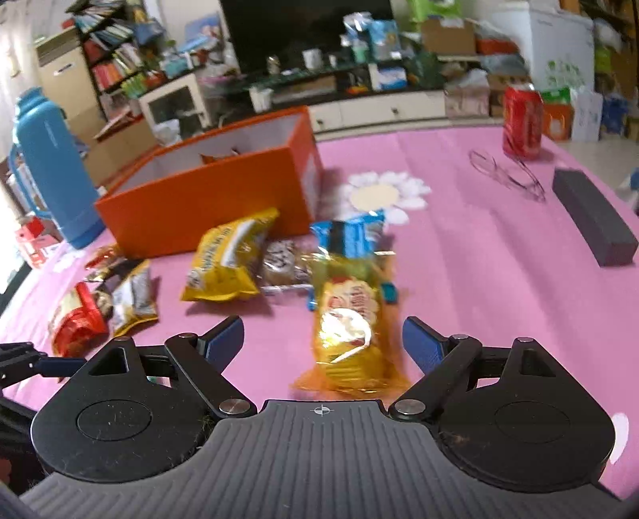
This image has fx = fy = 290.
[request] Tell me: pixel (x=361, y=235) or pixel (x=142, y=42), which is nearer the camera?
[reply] pixel (x=361, y=235)
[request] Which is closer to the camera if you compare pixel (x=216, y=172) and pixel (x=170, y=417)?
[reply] pixel (x=170, y=417)
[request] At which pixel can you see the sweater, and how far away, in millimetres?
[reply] I don't see the sweater anywhere in the frame.
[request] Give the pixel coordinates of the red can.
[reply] (x=521, y=119)
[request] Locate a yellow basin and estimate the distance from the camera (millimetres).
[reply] I can't answer that: there isn't a yellow basin in the photo.
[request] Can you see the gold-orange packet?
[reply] yes
